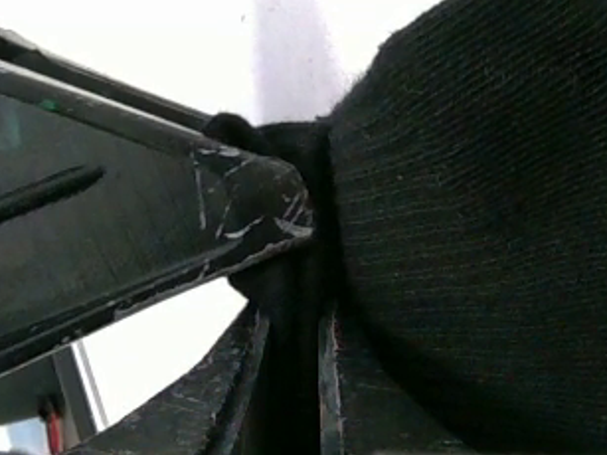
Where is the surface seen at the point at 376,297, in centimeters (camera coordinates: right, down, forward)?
(1.2, 1.1, 12.5)

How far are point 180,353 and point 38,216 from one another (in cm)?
13.5

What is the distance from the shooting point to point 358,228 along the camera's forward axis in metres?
0.12

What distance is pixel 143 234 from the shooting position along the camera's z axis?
0.421 ft

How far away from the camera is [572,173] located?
9.0cm

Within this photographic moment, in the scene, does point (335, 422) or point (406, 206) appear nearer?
point (335, 422)

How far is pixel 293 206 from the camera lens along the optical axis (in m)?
0.13

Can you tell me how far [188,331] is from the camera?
244 mm

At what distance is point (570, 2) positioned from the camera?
0.08 m

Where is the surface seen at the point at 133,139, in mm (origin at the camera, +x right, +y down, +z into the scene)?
(-27, -14, 125)

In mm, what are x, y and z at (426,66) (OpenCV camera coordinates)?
(17, -22, 105)

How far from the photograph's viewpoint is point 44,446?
0.47 metres

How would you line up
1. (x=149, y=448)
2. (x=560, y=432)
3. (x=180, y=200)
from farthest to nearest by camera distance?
1. (x=180, y=200)
2. (x=560, y=432)
3. (x=149, y=448)

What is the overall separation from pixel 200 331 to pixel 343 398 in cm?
14.4

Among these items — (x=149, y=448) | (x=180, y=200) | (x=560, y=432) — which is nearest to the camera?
(x=149, y=448)

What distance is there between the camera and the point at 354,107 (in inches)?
4.81

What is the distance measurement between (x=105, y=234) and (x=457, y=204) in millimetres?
59

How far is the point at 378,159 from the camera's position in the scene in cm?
11.7

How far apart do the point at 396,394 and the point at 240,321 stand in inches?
1.59

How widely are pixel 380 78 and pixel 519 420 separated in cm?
5.3

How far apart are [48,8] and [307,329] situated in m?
0.29

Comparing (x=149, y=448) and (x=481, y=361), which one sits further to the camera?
(x=481, y=361)

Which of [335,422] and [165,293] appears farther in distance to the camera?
[165,293]
